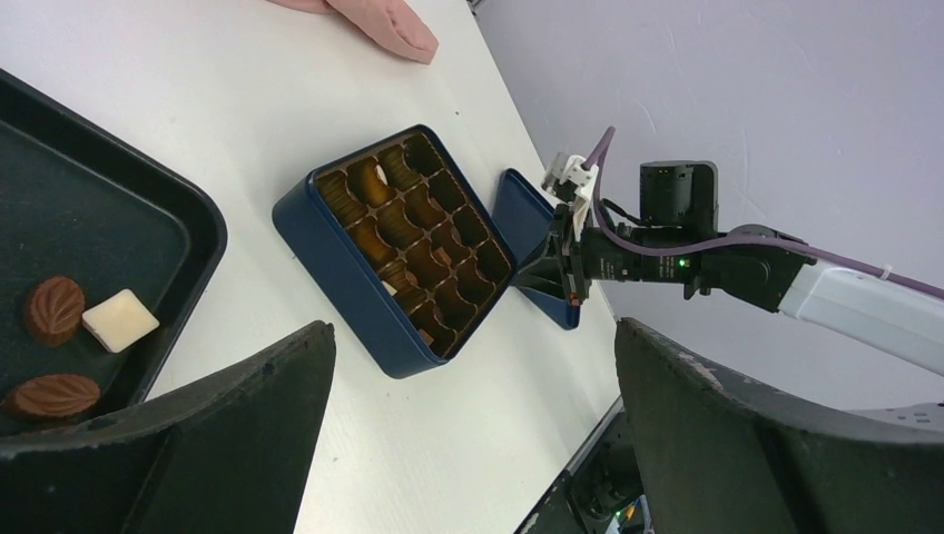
1. If you faced the camera, which of your ears, right or left, would be farther from the white square?
Left.
2. Which way, right or left, should you tell someone standing in front of the camera and facing it to turn so the white square is straight ahead?
Right.
3. Would the white square take up more of the picture if it were relocated to the brown gridded insert's position?
No.
4. Towing the brown gridded insert and the white square away from the lens together, is the white square the trailing one?
Yes.
